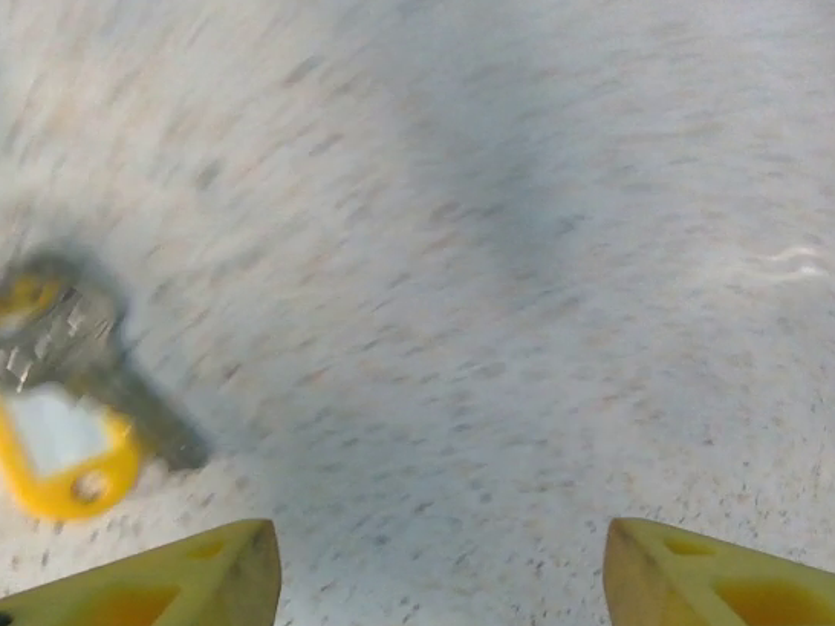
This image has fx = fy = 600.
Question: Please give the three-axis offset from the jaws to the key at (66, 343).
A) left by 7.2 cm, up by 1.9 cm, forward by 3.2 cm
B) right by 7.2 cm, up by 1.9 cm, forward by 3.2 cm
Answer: A)

